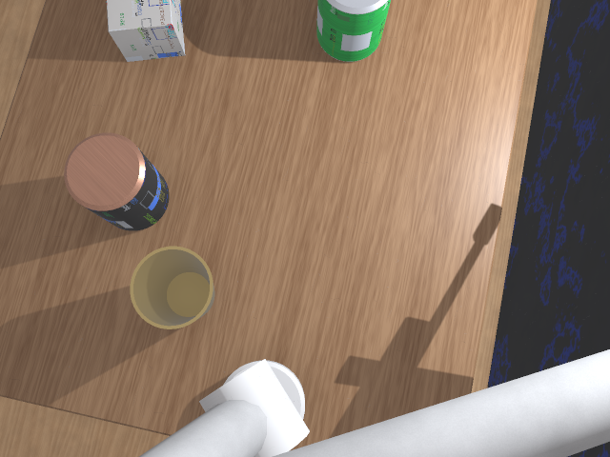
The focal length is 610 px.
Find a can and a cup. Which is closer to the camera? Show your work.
Can: pixel (116, 182), depth: about 55.2 cm
Cup: pixel (172, 288), depth: about 64.0 cm
Comparison: 55.2 < 64.0
Closer to the camera: can
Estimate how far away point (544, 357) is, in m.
1.025
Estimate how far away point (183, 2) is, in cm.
70.4
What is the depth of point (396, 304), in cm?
64.1
